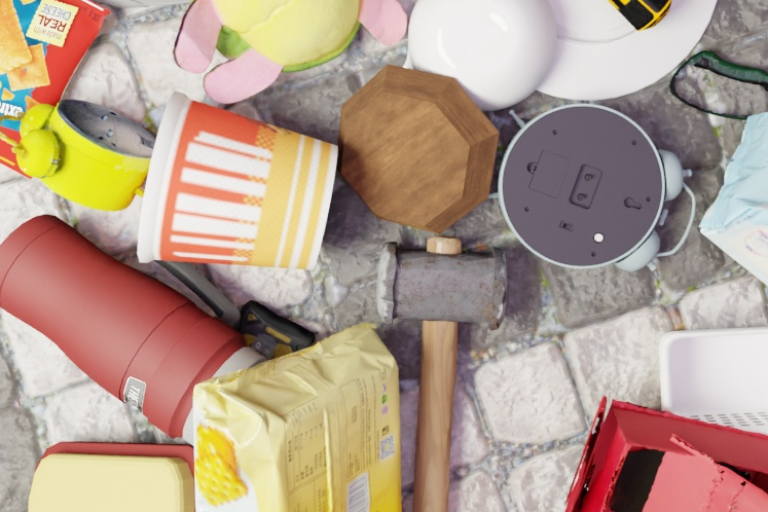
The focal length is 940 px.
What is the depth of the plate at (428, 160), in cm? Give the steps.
Opposite edges: (418, 70), (418, 229)
True span ≈ 11.8 cm
Span in pixels = 229 − 70 = 159 px
Distance = focal length × true span ÷ span in pixels = 940 × 11.8 ÷ 159 = 69.8 cm
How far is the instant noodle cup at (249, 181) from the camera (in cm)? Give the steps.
Opposite edges: (145, 181), (335, 181)
True span ≈ 13.8 cm
Span in pixels = 335 − 145 = 190 px
Distance = focal length × true span ÷ span in pixels = 940 × 13.8 ÷ 190 = 68.3 cm
